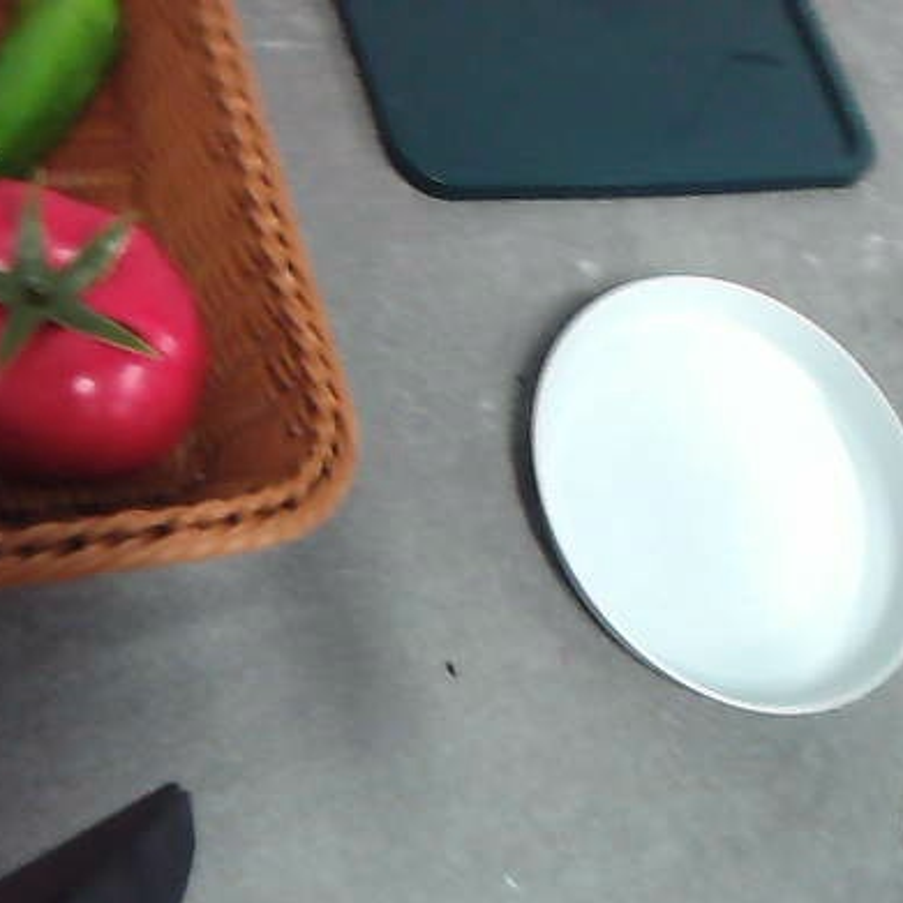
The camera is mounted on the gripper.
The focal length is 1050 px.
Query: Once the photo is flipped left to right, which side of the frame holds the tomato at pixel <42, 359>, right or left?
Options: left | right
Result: right
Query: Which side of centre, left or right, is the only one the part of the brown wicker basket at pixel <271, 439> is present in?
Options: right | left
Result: left
